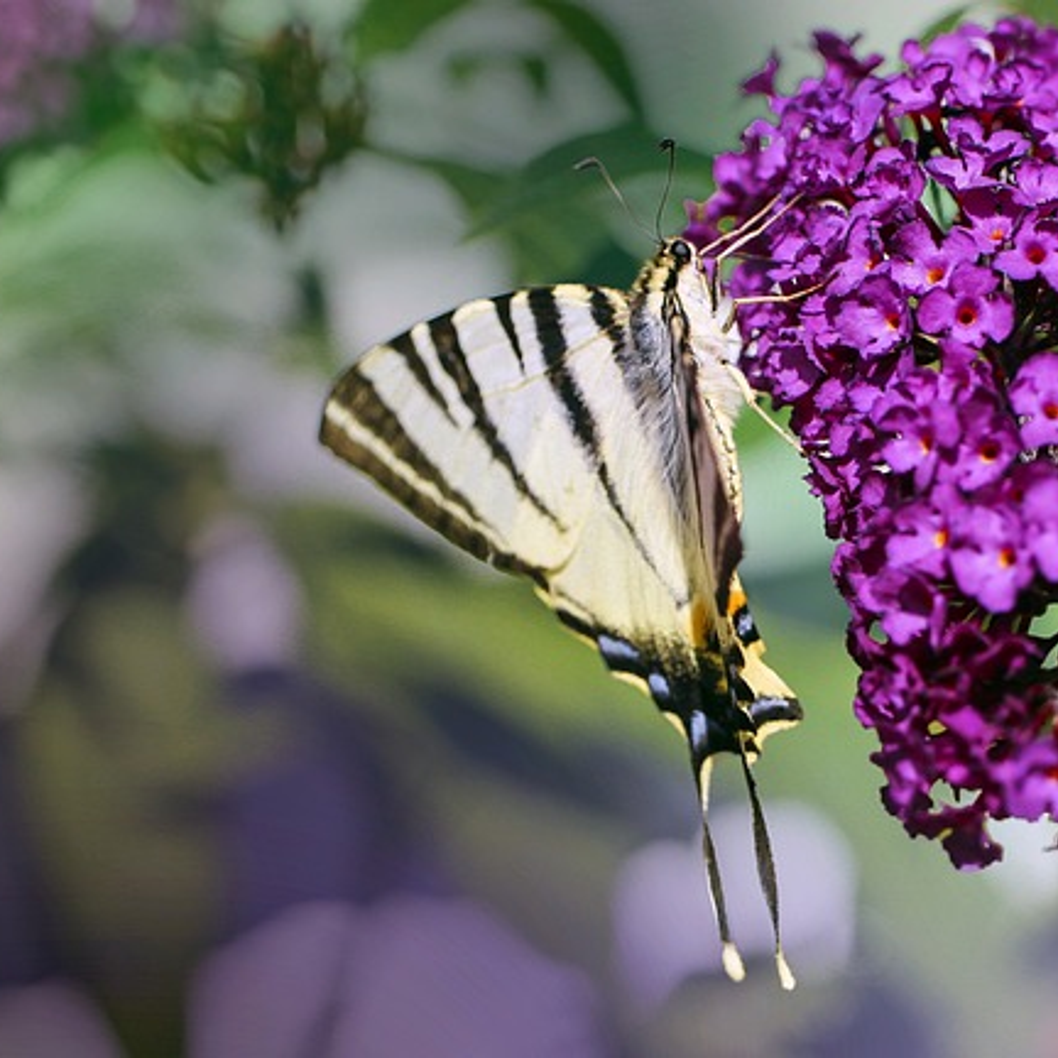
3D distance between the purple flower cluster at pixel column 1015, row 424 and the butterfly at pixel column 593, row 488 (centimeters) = 4.9
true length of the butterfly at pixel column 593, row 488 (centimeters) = 7.3
